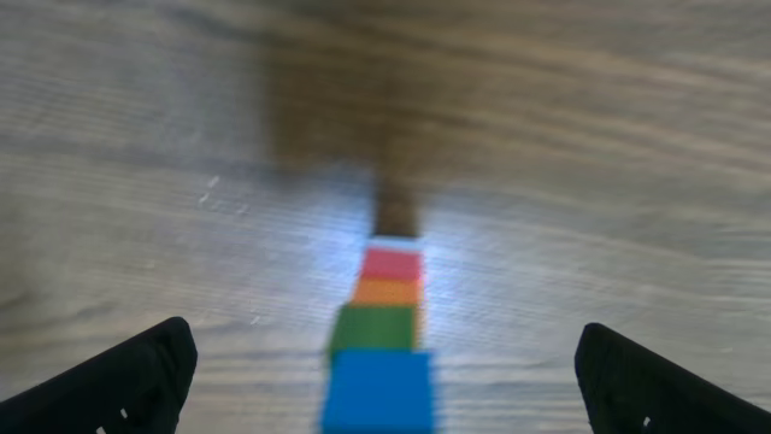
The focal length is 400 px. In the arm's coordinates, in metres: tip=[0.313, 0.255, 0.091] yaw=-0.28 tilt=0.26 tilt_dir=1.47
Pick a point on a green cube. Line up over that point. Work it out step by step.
Green cube: pixel (374, 327)
Going straight down, the gripper lands at: (394, 249)
Gap right in the image: about -0.005 m
Gap up in the image: about -0.009 m
Image right, in the arm's axes = (cos(yaw), sin(yaw)) = (cos(-0.28), sin(-0.28)) = (0.961, -0.276)
Image up, in the arm's axes = (-sin(yaw), cos(yaw)) = (0.276, 0.961)
Move = gap right * image right + gap up * image up = -0.005 * (0.961, -0.276) + (-0.009) * (0.276, 0.961) = (-0.007, -0.007) m
Goal = tip + move = (0.313, 0.255) + (-0.007, -0.007) = (0.306, 0.248) m
Distance to move = sqrt((-0.007)^2 + (-0.007)^2) = 0.010 m
Lined up to begin with (within 0.02 m)? 0.010 < 0.02, so yes
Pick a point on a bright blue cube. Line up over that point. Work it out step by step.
Bright blue cube: pixel (381, 391)
Going straight down, the gripper lands at: (394, 249)
Gap right in the image: about -0.001 m
Gap up in the image: about -0.011 m
Image right, in the arm's axes = (cos(yaw), sin(yaw)) = (cos(-0.28), sin(-0.28)) = (0.961, -0.276)
Image up, in the arm's axes = (-sin(yaw), cos(yaw)) = (0.276, 0.961)
Move = gap right * image right + gap up * image up = -0.001 * (0.961, -0.276) + (-0.011) * (0.276, 0.961) = (-0.004, -0.010) m
Goal = tip + move = (0.313, 0.255) + (-0.004, -0.010) = (0.309, 0.245) m
Distance to move = sqrt((-0.004)^2 + (-0.010)^2) = 0.011 m
Lined up to begin with (within 0.02 m)? 0.011 < 0.02, so yes
